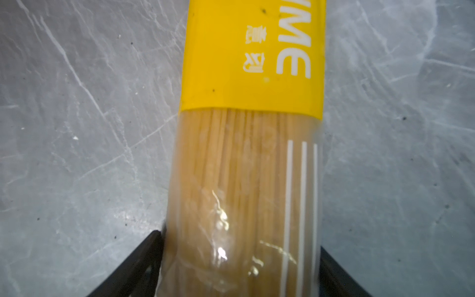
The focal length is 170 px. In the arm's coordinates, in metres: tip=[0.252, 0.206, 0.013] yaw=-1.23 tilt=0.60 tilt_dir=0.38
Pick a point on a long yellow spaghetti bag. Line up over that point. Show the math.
Long yellow spaghetti bag: at (258, 109)
Going straight down, the gripper lands at: (233, 237)
Gap right in the image ≈ 0.011 m
Gap up in the image ≈ 0.064 m
Image right, in the arm's axes = (cos(yaw), sin(yaw)) = (cos(-1.23), sin(-1.23)) = (0.334, -0.942)
Image up, in the arm's axes = (-sin(yaw), cos(yaw)) = (0.942, 0.334)
Move = gap right × image right + gap up × image up = 0.011 × (0.334, -0.942) + 0.064 × (0.942, 0.334) = (0.064, 0.011) m
Goal = tip + move = (0.252, 0.206) + (0.064, 0.011) = (0.316, 0.217) m
Length of the move = √(0.064² + 0.011²) = 0.065 m
Already lined up (within 0.02 m)? 0.065 ≥ 0.02, so no
